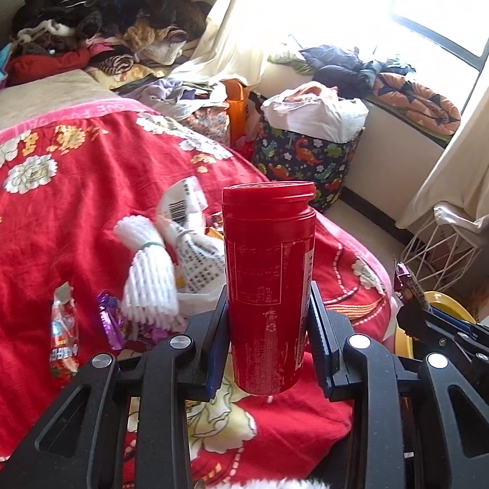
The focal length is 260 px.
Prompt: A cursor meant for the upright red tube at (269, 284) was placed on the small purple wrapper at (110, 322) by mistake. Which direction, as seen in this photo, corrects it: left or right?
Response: right

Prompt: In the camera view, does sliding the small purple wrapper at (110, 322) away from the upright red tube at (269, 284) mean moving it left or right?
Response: left

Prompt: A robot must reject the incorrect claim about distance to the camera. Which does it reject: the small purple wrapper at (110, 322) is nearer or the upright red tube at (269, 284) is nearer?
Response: the small purple wrapper is nearer

